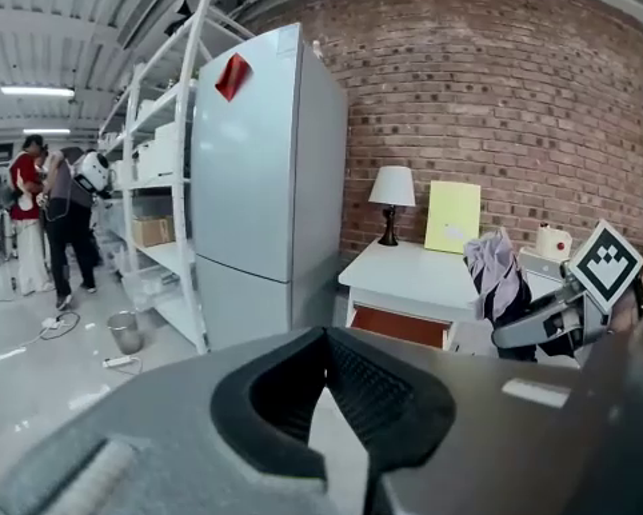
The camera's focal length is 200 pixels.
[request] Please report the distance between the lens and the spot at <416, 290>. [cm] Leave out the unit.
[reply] 52.1
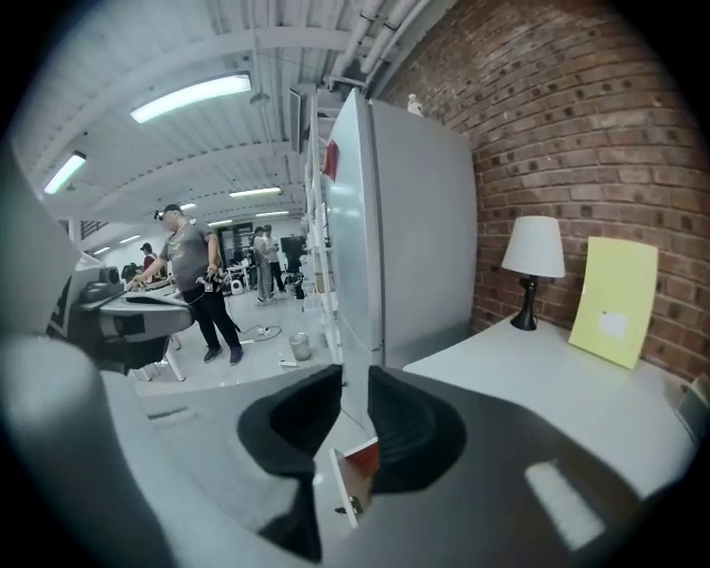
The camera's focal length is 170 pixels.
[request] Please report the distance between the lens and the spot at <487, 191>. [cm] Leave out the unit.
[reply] 58.0
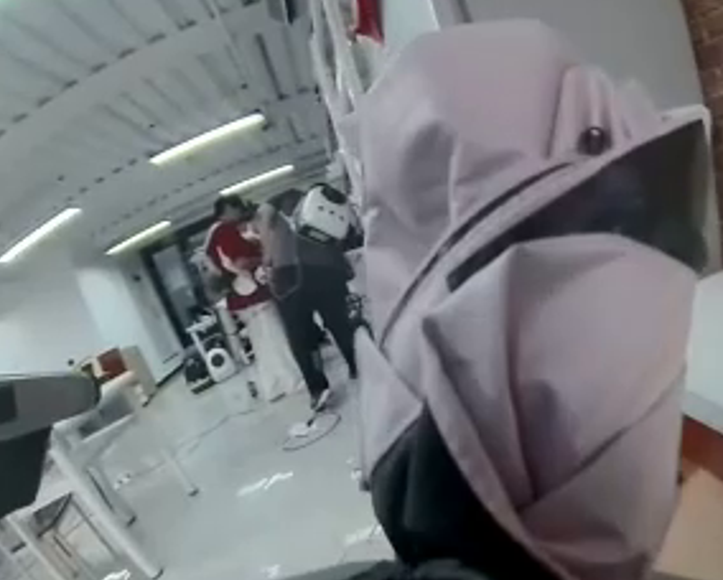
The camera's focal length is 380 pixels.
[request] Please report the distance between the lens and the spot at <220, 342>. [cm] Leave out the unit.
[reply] 477.9
